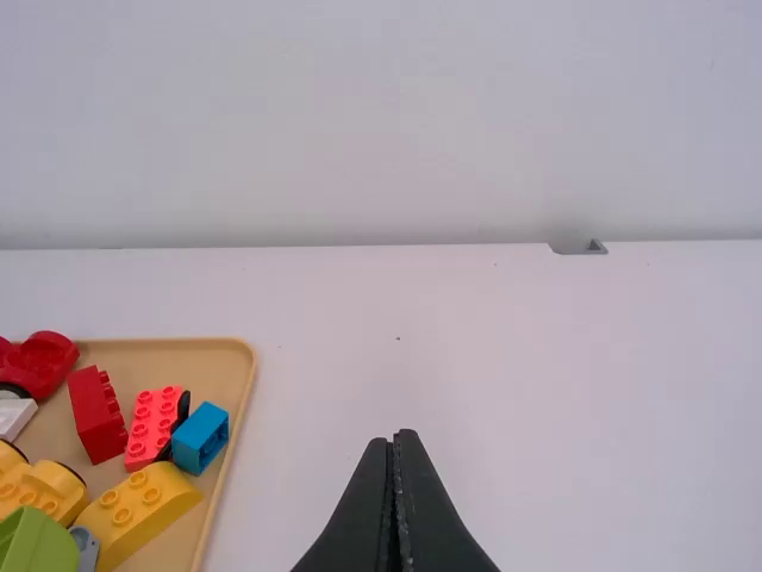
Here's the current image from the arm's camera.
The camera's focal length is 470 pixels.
need width of the blue block at x=199, y=437
Report lengths in inches.
1.7 inches wide.

From where the camera stands, is the tan tray or the blue block at x=199, y=437 closer?
The blue block is in front.

